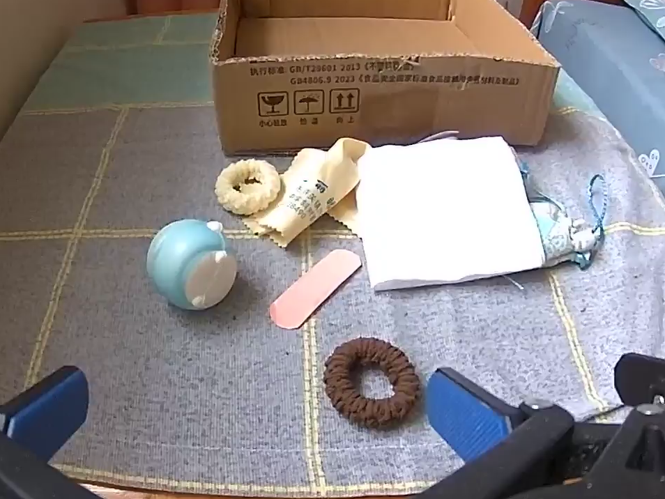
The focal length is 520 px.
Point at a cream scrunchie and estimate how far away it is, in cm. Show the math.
Pixel: (247, 187)
Edges: (215, 187), (281, 187)
Size in pixels = 281 − 215 = 66 px
Actual size ≈ 4.3 cm
Depth = focal length × actual size ÷ size in pixels = 520 × 4.3 ÷ 66 = 33.9 cm
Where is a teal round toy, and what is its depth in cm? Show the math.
Pixel: (191, 264)
Edges: (173, 222), (209, 308)
Size in pixels = √((209 − 173)² + (308 − 222)²) = 93 px
Actual size ≈ 4.8 cm
Depth = focal length × actual size ÷ size in pixels = 520 × 4.8 ÷ 93 = 26.8 cm
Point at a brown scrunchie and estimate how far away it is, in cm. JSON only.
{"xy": [371, 382], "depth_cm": 24.6}
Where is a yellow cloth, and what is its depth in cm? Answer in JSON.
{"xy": [312, 199], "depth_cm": 30.2}
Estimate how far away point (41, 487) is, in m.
0.067
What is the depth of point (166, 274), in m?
0.255
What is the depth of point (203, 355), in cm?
26.1
